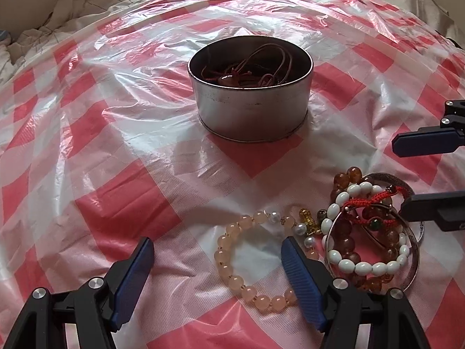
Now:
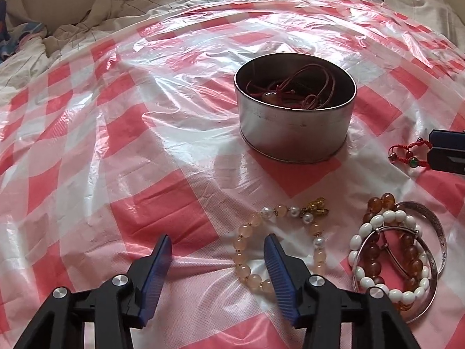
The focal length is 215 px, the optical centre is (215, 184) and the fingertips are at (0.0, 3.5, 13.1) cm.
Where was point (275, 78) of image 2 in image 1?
[232, 61]
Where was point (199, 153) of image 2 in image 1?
[158, 142]
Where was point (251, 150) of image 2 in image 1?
[210, 134]
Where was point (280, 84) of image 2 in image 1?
[236, 67]
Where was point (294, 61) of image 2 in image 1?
[251, 43]
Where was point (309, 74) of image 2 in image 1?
[266, 54]
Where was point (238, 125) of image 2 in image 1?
[196, 112]
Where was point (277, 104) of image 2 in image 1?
[231, 86]
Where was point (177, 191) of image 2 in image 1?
[137, 180]
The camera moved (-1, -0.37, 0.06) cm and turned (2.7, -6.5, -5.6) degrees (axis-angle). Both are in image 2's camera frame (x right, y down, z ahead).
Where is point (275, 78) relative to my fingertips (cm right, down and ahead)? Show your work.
In image 1: (232, 61)
Lens distortion: too large to triangulate
Estimated depth ≈ 17.8 cm
Right of the camera ≈ 5.5 cm
Down from the camera ≈ -10.0 cm
Offset = (right, down, depth) − fingertips = (5.5, -10.0, 17.8) − (0.0, 3.5, 13.1) = (5.5, -13.5, 4.7) cm
Between the fingers? no
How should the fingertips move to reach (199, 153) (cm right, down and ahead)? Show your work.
In image 1: (158, 142)
Lens distortion: too large to triangulate
Estimated depth ≈ 16.0 cm
Right of the camera = (x − centre x) × depth / focal length = (199 − 215) × 16.0 / 215 = -1.2 cm
Down from the camera = (y − centre y) × depth / focal length = (153 − 184) × 16.0 / 215 = -2.3 cm
Offset = (right, down, depth) − fingertips = (-1.2, -2.3, 16.0) − (0.0, 3.5, 13.1) = (-1.2, -5.8, 2.9) cm
Between the fingers? no
